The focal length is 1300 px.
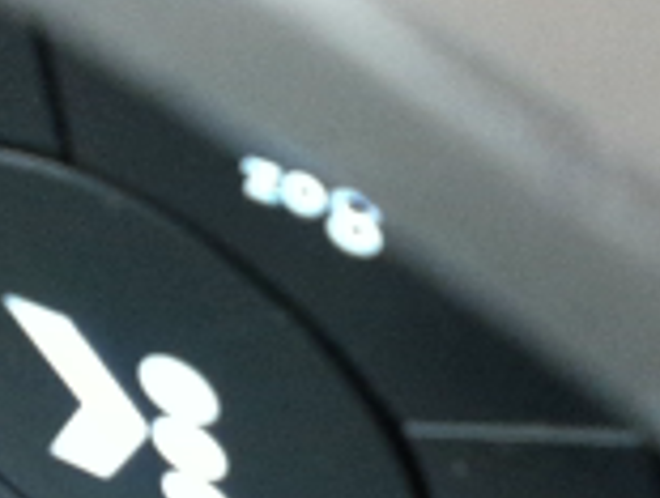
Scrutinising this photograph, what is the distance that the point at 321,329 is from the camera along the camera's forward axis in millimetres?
60

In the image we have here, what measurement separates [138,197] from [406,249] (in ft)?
0.046

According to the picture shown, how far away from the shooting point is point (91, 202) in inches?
2.47

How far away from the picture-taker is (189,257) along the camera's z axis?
0.203ft

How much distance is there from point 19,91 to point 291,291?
1.6cm

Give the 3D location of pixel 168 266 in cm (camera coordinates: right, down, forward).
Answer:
(-0.8, 0.1, 6.3)

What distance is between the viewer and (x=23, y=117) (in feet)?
0.200

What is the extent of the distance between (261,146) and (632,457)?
2.1 cm

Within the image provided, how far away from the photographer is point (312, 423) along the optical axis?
0.216ft

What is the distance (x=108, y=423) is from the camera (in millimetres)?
77

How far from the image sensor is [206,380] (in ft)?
0.223

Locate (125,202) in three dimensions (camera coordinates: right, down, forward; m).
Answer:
(-0.010, -0.002, 0.061)

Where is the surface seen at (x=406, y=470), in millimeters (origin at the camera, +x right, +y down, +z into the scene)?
(4, 11, 65)

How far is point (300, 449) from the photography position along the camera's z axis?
68 mm

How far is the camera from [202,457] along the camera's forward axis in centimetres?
7.4
